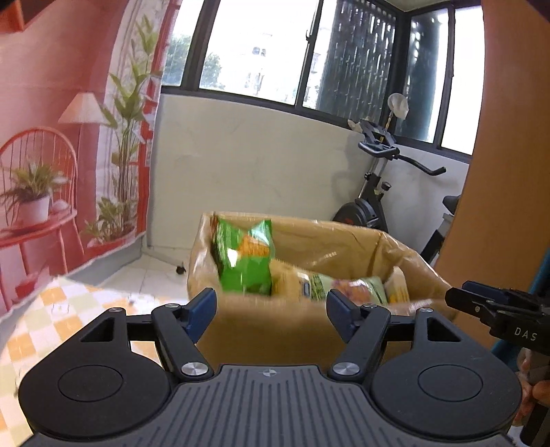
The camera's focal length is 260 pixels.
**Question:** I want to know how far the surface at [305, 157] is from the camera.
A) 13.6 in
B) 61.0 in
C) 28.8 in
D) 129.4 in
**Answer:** B

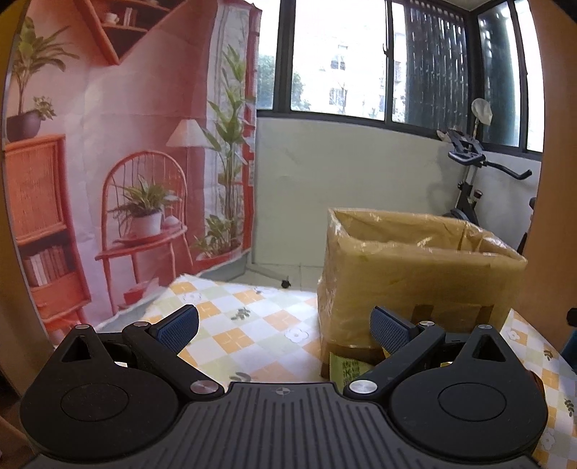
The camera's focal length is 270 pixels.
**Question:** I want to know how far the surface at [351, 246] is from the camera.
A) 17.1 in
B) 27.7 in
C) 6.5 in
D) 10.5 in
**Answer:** D

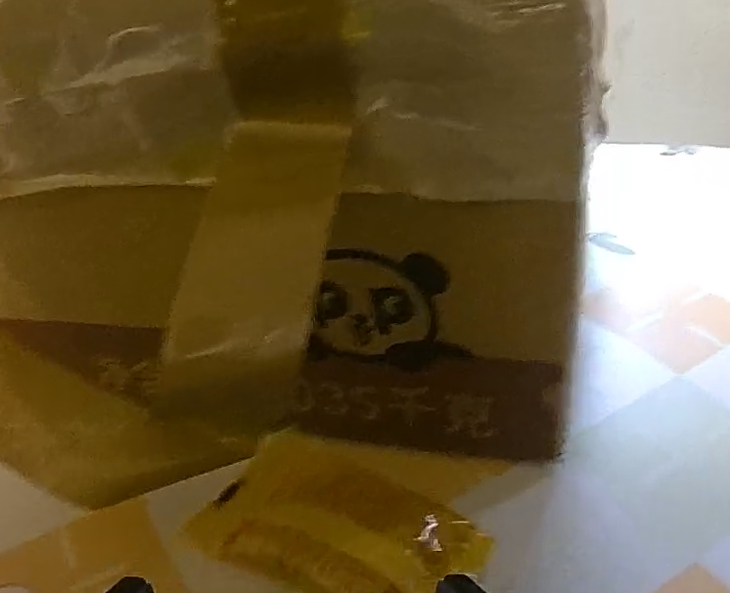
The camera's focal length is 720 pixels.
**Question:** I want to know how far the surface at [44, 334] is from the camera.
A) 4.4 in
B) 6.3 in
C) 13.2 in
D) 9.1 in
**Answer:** D

